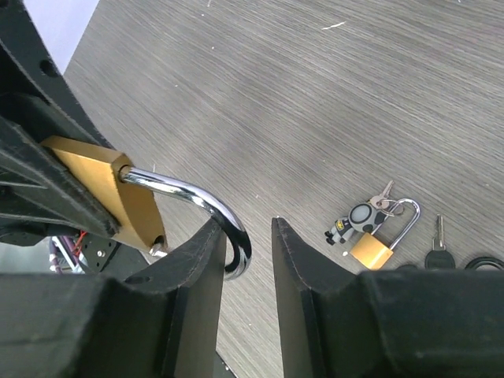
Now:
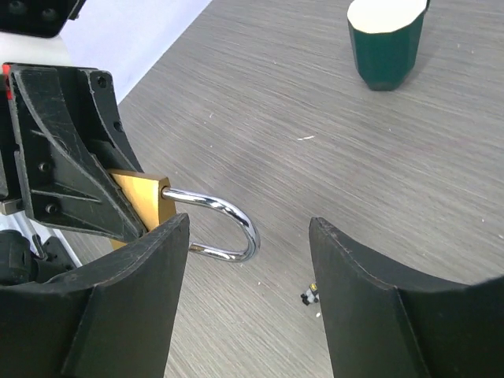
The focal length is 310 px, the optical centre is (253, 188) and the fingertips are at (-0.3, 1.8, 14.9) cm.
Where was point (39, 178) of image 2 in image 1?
out of view
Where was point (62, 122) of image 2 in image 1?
out of view
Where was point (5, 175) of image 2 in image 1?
out of view
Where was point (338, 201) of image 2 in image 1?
[374, 115]
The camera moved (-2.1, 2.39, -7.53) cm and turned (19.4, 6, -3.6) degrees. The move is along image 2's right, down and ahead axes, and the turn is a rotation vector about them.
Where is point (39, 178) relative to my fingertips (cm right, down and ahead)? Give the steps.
In image 1: out of view, so can't triangulate
Depth ≈ 19.7 cm
Right of the camera ≈ -13.8 cm
Down from the camera ≈ -0.7 cm
From the fingertips = (right, down, depth) − fingertips = (-13.8, -0.7, 19.7) − (-0.3, 1.8, 14.9) = (-13.5, -2.5, 4.8) cm
If I closed now, would that point be between the fingertips? no
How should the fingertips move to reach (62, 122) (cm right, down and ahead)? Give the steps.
In image 1: out of view, so can't triangulate
Depth ≈ 18.7 cm
Right of the camera ≈ -11.7 cm
Down from the camera ≈ -4.1 cm
From the fingertips = (right, down, depth) − fingertips = (-11.7, -4.1, 18.7) − (-0.3, 1.8, 14.9) = (-11.4, -5.9, 3.8) cm
If I closed now, would that point be between the fingertips? no
